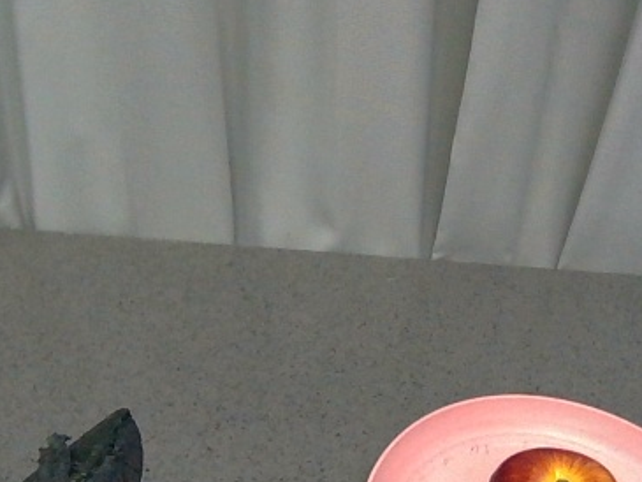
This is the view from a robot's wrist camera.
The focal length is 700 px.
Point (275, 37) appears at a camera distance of 0.628 metres.
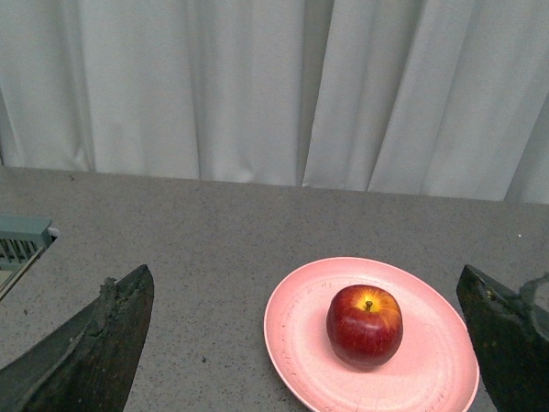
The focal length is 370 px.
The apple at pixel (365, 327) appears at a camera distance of 0.350 metres.
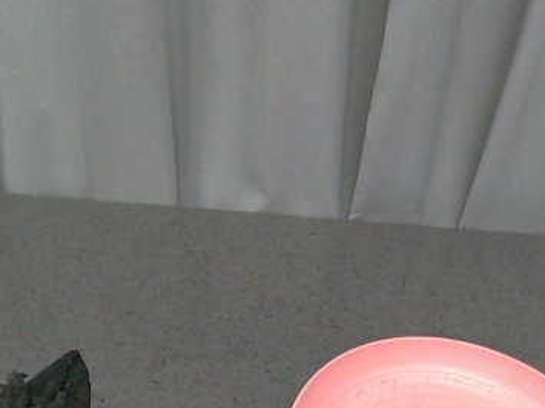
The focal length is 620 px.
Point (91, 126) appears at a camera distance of 0.689 metres.
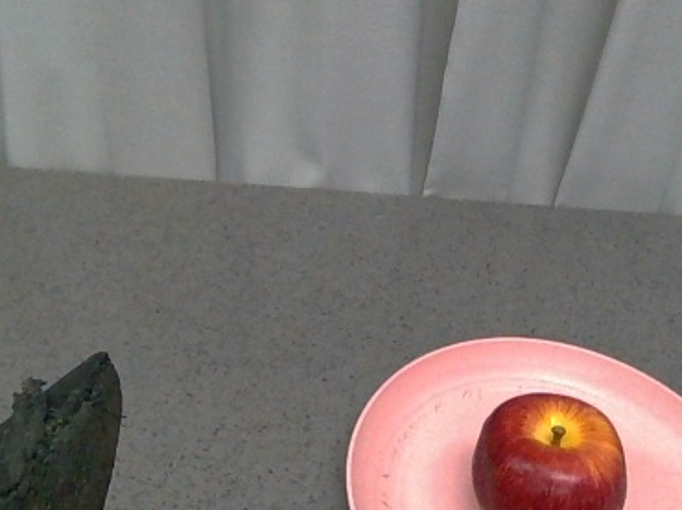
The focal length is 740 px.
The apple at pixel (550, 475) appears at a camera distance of 0.351 metres.
